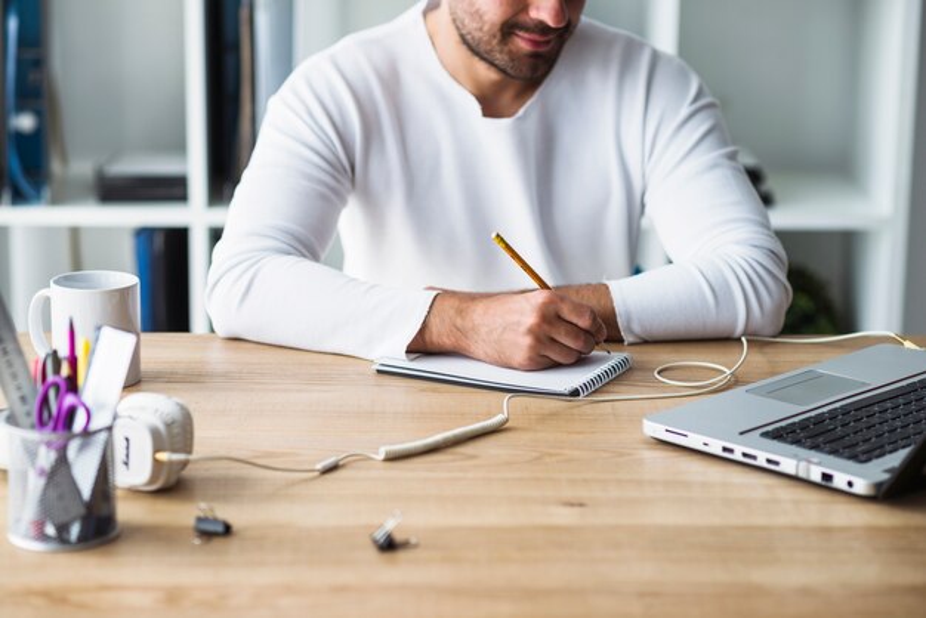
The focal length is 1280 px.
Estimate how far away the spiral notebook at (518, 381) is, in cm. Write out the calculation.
Edges: (375, 371), (631, 366)
True size ~ 27.4 cm
Size in pixels = sqrt((631 - 375)**2 + (371 - 366)**2) = 256 px
Depth = focal length * true size / size in pixels = 1280 * 27.4 / 256 = 137.0 cm
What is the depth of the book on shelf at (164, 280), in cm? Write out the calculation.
Edges: (159, 228), (161, 331)
True size ~ 21.4 cm
Size in pixels = sqrt((161 - 159)**2 + (331 - 228)**2) = 103 px
Depth = focal length * true size / size in pixels = 1280 * 21.4 / 103 = 265.9 cm
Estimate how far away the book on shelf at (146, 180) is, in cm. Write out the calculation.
Edges: (94, 176), (186, 175)
True size ~ 18.6 cm
Size in pixels = sqrt((186 - 94)**2 + (176 - 175)**2) = 92 px
Depth = focal length * true size / size in pixels = 1280 * 18.6 / 92 = 258.8 cm
